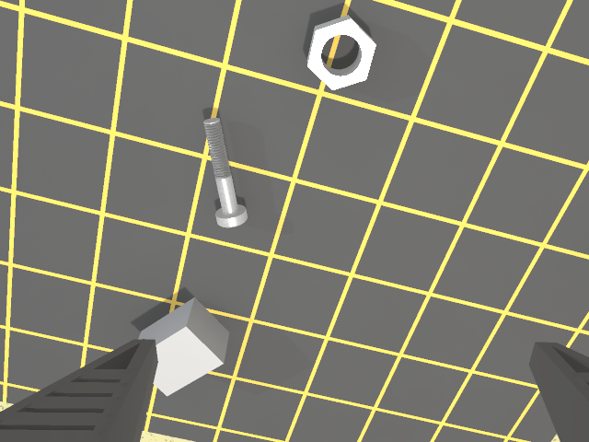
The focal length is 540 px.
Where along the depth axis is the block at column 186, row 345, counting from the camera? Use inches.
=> It's about 11.1 in away.
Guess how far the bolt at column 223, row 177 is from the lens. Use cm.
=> Its depth is about 25.5 cm.
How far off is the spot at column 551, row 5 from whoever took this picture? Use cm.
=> Around 23.0 cm.
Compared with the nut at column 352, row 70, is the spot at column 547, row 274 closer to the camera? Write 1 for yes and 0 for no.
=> 0
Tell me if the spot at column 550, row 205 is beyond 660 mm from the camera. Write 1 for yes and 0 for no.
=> 0
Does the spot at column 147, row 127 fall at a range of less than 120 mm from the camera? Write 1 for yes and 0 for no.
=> 0
